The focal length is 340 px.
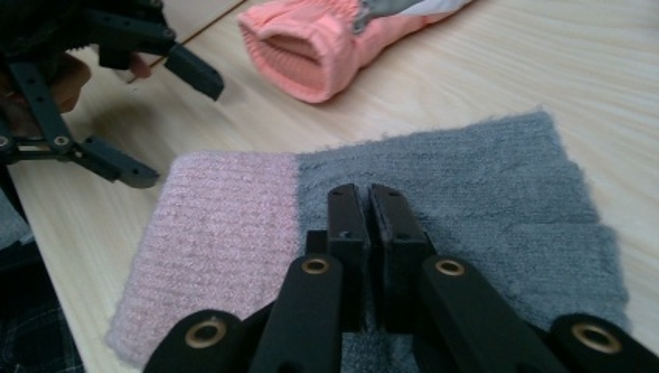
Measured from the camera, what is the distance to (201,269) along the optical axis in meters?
0.144

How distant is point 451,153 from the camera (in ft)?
0.553

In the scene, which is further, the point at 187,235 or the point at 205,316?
the point at 187,235

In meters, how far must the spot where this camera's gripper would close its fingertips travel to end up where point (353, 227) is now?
0.033

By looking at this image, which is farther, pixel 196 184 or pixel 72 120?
pixel 72 120

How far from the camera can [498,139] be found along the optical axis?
17.1cm

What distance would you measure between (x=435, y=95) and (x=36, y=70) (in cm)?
22.7

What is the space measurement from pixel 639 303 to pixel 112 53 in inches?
12.22

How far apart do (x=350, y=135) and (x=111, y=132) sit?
201mm

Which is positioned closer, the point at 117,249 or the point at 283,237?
the point at 283,237

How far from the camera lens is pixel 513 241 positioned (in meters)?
0.130

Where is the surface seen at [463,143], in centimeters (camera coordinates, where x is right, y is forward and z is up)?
(6.8, 17.1, 2.1)

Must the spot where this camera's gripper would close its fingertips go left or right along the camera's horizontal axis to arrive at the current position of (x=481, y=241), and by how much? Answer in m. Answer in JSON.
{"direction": "right", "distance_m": 0.051}

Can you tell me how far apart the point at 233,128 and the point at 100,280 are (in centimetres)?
12.7

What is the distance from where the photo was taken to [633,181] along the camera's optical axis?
6.46 inches

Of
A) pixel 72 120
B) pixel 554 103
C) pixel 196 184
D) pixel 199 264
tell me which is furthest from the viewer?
pixel 72 120

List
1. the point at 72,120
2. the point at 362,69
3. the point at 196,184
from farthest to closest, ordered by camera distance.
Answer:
1. the point at 72,120
2. the point at 362,69
3. the point at 196,184

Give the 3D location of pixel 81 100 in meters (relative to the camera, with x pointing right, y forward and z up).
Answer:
(-0.228, 0.310, 0.079)

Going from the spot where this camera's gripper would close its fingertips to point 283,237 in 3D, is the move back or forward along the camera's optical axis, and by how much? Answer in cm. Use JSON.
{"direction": "forward", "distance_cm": 3.9}

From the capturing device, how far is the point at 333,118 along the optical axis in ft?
0.743

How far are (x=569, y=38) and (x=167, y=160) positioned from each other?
0.937 ft

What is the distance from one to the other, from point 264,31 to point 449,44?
0.130 m

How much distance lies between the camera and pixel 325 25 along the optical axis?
206mm

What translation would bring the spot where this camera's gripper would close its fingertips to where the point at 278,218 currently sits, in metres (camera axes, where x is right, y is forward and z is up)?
(-0.032, 0.048, -0.009)

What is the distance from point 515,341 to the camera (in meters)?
0.050

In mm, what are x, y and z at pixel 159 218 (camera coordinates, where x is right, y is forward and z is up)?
(-83, 165, -16)

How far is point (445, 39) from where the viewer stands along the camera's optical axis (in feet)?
0.800
